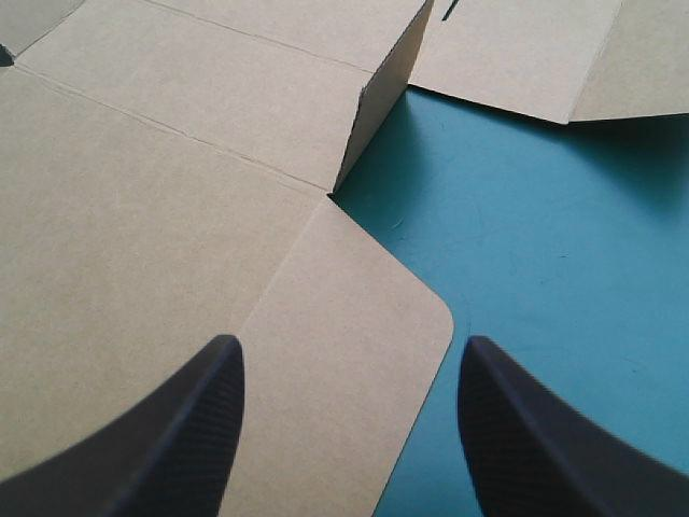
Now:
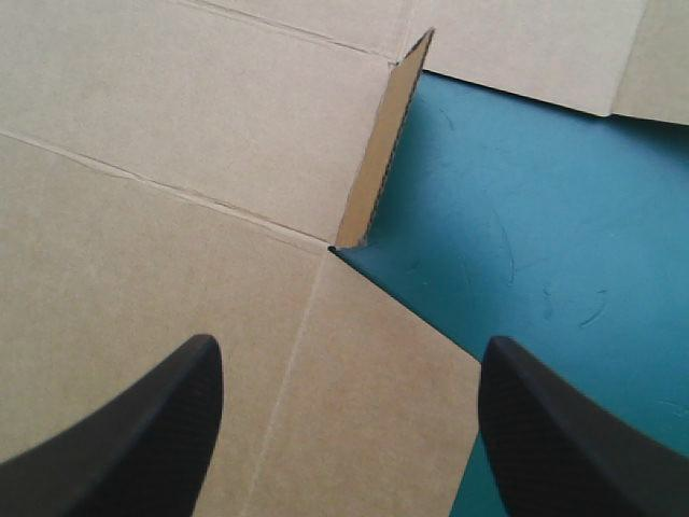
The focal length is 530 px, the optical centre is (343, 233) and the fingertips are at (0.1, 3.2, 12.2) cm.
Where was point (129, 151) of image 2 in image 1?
[183, 117]
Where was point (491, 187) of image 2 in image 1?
[471, 172]
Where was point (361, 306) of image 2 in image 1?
[345, 242]
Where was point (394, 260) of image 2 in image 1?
[381, 218]
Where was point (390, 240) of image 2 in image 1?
[380, 204]
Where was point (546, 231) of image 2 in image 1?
[515, 206]
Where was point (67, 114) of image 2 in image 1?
[144, 92]
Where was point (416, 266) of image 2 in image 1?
[398, 224]
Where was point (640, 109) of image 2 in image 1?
[590, 112]
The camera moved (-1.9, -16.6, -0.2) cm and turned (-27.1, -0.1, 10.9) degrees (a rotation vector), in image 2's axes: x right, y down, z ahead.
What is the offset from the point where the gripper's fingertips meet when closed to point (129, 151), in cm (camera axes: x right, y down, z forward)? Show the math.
Same point in image 1: (183, 117)
Lens distortion: small
Corrected for the turn = (183, 117) rotated by (27.1, 0.1, -10.9) degrees = (94, -155)
Disparity in y = -155 - 151 = -306 px
Pixels from centre = -155 - 233 = -388 px
Depth = (focal length * move down - pixels from centre * move ahead) / disparity = (530 * (-16.6) - (-388) * (-0.2)) / (-306) = (-8798 - 77.6) / (-306) = -8875.6 / (-306) = 29.0 cm
Right of the camera = (x - centre x) * depth / focal length = (129 - 343) * 29.0 / 530 = -11.7 cm
Down from the camera = (y - centre y) * depth / focal length = (151 - 233) * 29.0 / 530 = -4.5 cm
From the fingertips = (right, down, depth) - fingertips = (-11.7, -4.5, 29.0) - (0.1, 3.2, 12.2) = (-11.8, -7.7, 16.8) cm
Between the fingers? no
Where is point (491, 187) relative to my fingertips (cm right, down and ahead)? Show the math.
Same point in image 1: (471, 172)
Lens distortion: small
Corrected for the turn = (471, 172) rotated by (27.1, 0.1, -10.9) degrees = (454, -150)
Disparity in y = -150 - 187 = -337 px
Pixels from centre = -150 - 233 = -383 px
Depth = (focal length * move down - pixels from centre * move ahead) / disparity = (530 * (-16.6) - (-383) * (-0.2)) / (-337) = (-8798 - 76.6) / (-337) = -8874.6 / (-337) = 26.3 cm
Right of the camera = (x - centre x) * depth / focal length = (491 - 343) * 26.3 / 530 = 7.3 cm
Down from the camera = (y - centre y) * depth / focal length = (187 - 233) * 26.3 / 530 = -2.3 cm
From the fingertips = (right, down, depth) - fingertips = (7.3, -2.3, 26.3) - (0.1, 3.2, 12.2) = (7.2, -5.5, 14.1) cm
Between the fingers? no
